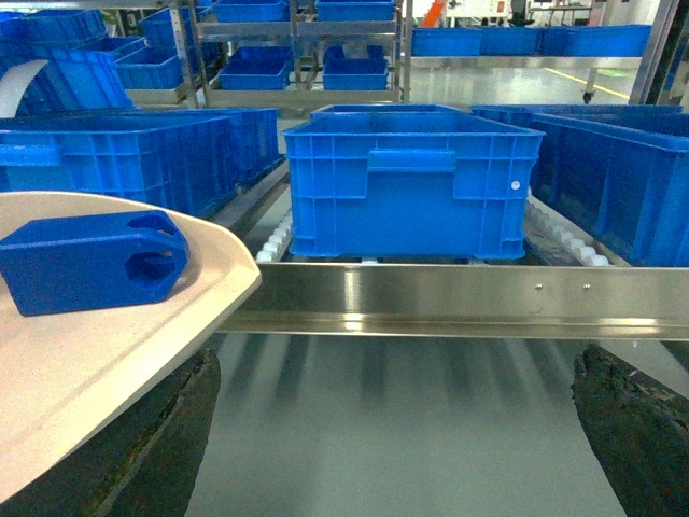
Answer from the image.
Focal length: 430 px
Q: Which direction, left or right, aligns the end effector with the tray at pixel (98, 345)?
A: left
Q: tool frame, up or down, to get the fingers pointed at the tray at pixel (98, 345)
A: down
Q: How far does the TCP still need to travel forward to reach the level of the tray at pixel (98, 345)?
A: 0.107 meters
